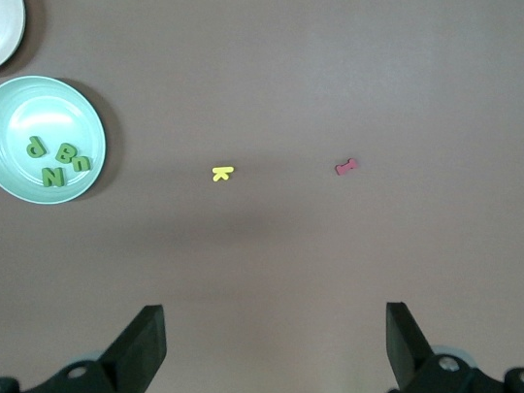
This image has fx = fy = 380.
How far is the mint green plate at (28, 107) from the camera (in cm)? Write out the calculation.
True span ~ 19.5 cm
Opposite edges: (47, 78), (47, 203)
Apparent span = 203 - 78 = 125 px
Distance = focal length * true span / apparent span = 380 * 19.5 / 125 = 59.3 cm
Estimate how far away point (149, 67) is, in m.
0.583
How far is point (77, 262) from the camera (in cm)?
63.4
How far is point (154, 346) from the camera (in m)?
0.139
